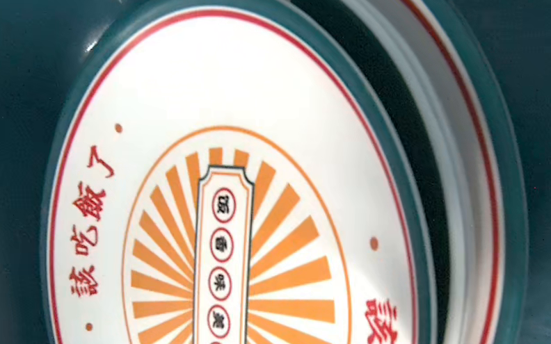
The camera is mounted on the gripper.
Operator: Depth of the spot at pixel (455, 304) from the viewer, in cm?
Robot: 11.5 cm
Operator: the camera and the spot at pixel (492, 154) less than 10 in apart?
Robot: Yes
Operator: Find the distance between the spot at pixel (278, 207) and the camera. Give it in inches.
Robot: 5.7 in
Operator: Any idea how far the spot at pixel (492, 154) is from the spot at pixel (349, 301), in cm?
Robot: 5.2 cm
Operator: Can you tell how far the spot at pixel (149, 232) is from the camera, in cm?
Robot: 18.1 cm
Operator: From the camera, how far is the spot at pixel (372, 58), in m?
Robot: 0.128 m
